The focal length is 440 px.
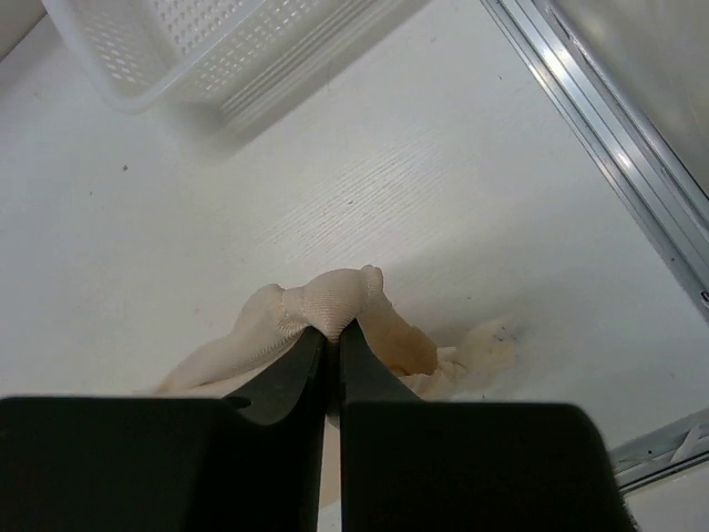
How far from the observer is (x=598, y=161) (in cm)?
35.6

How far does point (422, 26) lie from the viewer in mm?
388

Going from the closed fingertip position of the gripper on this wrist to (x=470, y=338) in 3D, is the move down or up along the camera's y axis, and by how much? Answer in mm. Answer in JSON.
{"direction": "down", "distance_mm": 42}

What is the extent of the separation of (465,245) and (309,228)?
5.85 inches

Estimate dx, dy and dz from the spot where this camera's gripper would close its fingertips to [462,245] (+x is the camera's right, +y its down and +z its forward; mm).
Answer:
(101, -41, 234)

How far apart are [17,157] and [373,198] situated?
1.488ft

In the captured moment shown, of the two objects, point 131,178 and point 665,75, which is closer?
point 665,75

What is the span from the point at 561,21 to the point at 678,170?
0.16 m

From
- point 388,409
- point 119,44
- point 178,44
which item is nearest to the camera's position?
point 388,409

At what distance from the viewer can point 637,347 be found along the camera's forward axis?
0.35 metres

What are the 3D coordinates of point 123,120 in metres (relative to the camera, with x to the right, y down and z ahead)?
(-0.259, -0.171, 0.481)

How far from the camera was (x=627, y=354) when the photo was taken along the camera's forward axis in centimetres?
35.0

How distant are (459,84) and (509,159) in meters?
0.08

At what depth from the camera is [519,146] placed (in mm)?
369

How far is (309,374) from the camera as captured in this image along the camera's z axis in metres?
0.09

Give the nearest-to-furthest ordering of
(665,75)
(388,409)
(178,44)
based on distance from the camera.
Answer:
1. (388,409)
2. (665,75)
3. (178,44)

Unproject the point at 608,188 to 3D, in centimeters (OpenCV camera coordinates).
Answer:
(20.7, -6.8, 35.0)

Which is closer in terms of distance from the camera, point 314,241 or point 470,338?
point 470,338

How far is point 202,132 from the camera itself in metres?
0.45

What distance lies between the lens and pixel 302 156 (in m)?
0.42

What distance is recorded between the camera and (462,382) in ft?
1.26

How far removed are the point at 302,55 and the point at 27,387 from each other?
1.682 ft

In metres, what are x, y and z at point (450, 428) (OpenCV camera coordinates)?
(0.007, 0.012, 0.032)

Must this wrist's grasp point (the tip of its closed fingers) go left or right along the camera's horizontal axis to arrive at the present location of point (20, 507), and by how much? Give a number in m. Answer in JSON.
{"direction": "left", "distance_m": 0.016}

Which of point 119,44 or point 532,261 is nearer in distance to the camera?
point 532,261

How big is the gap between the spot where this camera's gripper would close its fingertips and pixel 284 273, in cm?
29.0

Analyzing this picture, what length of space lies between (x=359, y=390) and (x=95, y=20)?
0.46 m
